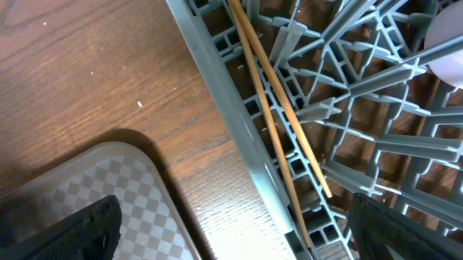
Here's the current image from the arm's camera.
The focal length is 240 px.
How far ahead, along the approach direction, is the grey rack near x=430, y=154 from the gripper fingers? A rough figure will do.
Approximately 56mm.
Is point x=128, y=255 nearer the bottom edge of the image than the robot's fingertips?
Yes.
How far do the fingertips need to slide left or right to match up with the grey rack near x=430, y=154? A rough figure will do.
126mm right.
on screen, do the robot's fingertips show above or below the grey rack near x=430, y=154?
Below.
